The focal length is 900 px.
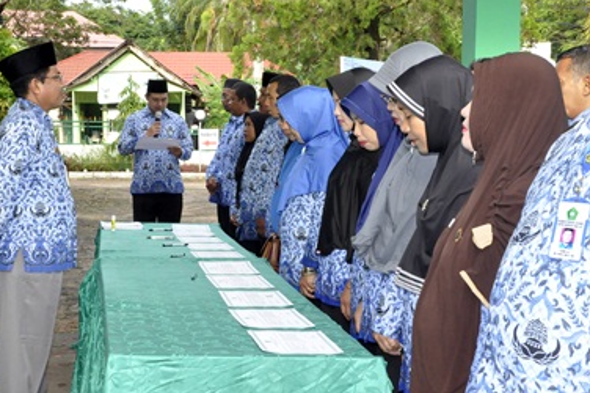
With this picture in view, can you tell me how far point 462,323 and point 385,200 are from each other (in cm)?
106

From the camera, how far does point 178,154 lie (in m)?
7.92

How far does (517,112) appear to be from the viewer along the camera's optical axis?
2267 mm

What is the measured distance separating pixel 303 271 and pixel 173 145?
3760 millimetres

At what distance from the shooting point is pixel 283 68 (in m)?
15.7

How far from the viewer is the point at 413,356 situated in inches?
92.4

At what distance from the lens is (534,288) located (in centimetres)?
168

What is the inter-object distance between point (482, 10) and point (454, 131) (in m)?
2.66

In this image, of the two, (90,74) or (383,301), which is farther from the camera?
(90,74)

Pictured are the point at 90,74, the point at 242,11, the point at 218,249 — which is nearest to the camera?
the point at 218,249

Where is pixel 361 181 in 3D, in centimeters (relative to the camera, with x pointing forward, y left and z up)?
(390, -29, 6)

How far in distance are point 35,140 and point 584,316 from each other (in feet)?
8.63

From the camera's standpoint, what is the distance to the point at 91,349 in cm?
307

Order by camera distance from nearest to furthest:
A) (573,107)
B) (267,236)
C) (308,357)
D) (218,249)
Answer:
(308,357), (573,107), (218,249), (267,236)

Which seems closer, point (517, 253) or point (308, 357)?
point (517, 253)

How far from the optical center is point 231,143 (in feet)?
25.5

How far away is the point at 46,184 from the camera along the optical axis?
3691 mm

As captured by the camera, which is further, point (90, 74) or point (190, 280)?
point (90, 74)

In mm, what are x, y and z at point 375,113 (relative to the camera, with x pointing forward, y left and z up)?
(3659, -327, 334)

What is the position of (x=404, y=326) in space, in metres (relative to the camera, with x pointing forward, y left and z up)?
(2.84, -0.34, -0.41)

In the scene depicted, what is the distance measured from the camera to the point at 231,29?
54.2 feet

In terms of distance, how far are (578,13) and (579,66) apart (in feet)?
76.1

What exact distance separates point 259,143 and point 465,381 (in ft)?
14.1
